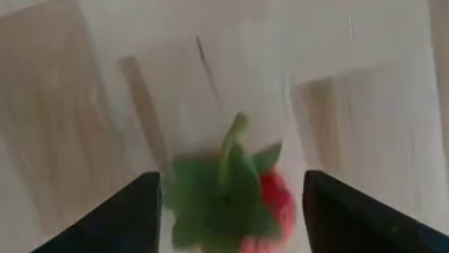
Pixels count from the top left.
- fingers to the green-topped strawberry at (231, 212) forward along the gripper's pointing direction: 0.012 metres
